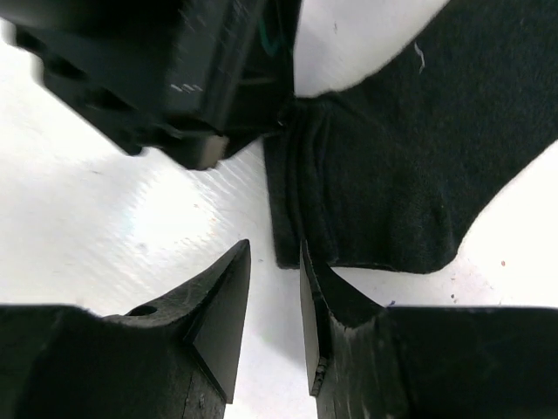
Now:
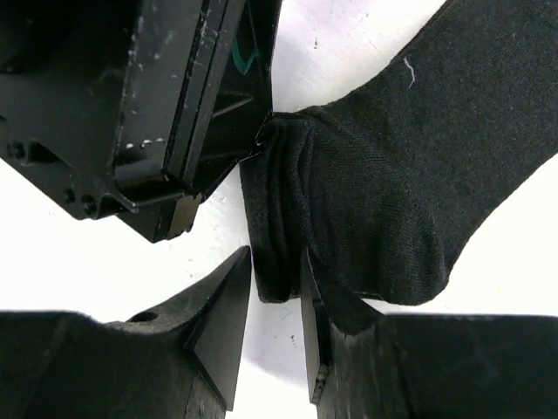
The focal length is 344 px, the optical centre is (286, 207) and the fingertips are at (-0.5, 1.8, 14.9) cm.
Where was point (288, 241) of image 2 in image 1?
[303, 211]
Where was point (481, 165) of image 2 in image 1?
[490, 145]
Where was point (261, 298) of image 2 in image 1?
[278, 264]
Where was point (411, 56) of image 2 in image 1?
[420, 43]
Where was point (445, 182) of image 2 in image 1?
[454, 161]
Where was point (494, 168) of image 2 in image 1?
[503, 147]
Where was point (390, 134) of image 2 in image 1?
[401, 116]
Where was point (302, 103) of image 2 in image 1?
[321, 90]
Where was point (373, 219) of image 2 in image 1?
[384, 194]
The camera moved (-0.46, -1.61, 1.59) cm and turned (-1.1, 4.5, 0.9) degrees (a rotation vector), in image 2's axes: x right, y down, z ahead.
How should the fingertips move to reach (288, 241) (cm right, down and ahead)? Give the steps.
Same point in image 1: (303, 211)
Lens distortion: small
With the camera's turn undone = (303, 211) rotated by (1.1, -4.5, -0.9) degrees = (276, 204)
Parallax in y = 204 - 241 = -37 px
Pixels from centre = 204 - 207 = -3 px
Depth = (focal length × move down - pixels from centre × move ahead) / parallax = (344 × (-1.61) - (-3) × 1.59) / (-37) = (-553.84 - (-4.77)) / (-37) = -549.07 / (-37) = 14.8 cm
Right of the camera = (x - centre x) × depth / focal length = (288 - 286) × 14.8 / 344 = 0.1 cm
Down from the camera = (y - centre y) × depth / focal length = (241 - 207) × 14.8 / 344 = 1.5 cm
From the fingertips = (right, down, depth) - fingertips = (0.1, 1.5, 14.8) - (-0.5, 1.8, 14.9) = (0.6, -0.3, -0.1) cm
Is that point where the fingertips would close? yes
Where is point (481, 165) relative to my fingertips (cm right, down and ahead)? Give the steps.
Same point in image 1: (490, 145)
Lens distortion: small
With the camera's turn undone = (490, 145) rotated by (1.1, -4.5, -0.9) degrees = (455, 138)
Parallax in y = 138 - 165 = -27 px
Pixels from centre = 138 - 207 = -69 px
Depth = (focal length × move down - pixels from centre × move ahead) / parallax = (344 × (-1.61) - (-69) × 1.59) / (-27) = (-553.84 - (-109.71)) / (-27) = -444.13 / (-27) = 16.4 cm
Right of the camera = (x - centre x) × depth / focal length = (481 - 286) × 16.4 / 344 = 9.3 cm
Down from the camera = (y - centre y) × depth / focal length = (165 - 207) × 16.4 / 344 = -2.0 cm
From the fingertips = (right, down, depth) - fingertips = (9.3, -2.0, 16.4) - (-0.5, 1.8, 14.9) = (9.8, -3.8, 1.5) cm
Is that point where the fingertips would close? no
